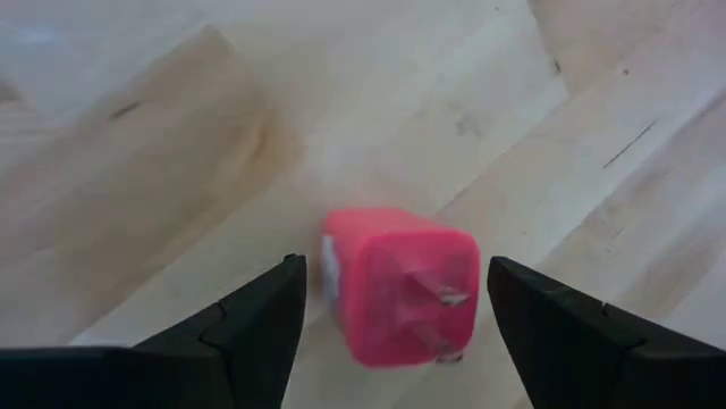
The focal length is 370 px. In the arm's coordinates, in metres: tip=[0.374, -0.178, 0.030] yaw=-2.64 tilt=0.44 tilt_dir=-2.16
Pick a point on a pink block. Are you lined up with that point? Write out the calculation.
Pink block: pixel (399, 259)
Spot straight below the gripper: (400, 271)
Gap right in the image: about -0.009 m
Gap up in the image: about 0.010 m
Image right, in the arm's axes = (cos(yaw), sin(yaw)) = (cos(-2.64), sin(-2.64)) = (-0.877, -0.481)
Image up, in the arm's axes = (-sin(yaw), cos(yaw)) = (0.481, -0.877)
Move = gap right * image right + gap up * image up = -0.009 * (-0.877, -0.481) + 0.010 * (0.481, -0.877) = (0.013, -0.004) m
New position = tip + move = (0.374, -0.178) + (0.013, -0.004) = (0.387, -0.182) m
Length of the move = sqrt(0.013^2 + (-0.004)^2) = 0.014 m
Lined up (within 0.02 m)? 0.014 < 0.02, so yes
